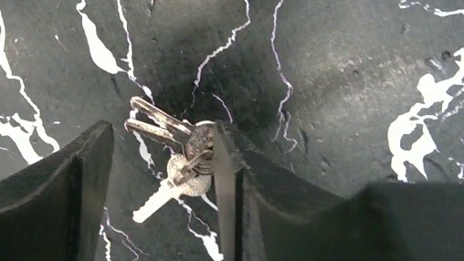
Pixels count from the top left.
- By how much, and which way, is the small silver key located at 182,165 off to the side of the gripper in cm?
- 0.8cm to the right
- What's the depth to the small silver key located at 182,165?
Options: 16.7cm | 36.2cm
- 16.7cm
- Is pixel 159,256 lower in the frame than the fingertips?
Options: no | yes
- yes
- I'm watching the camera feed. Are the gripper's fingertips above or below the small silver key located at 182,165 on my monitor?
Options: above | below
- above
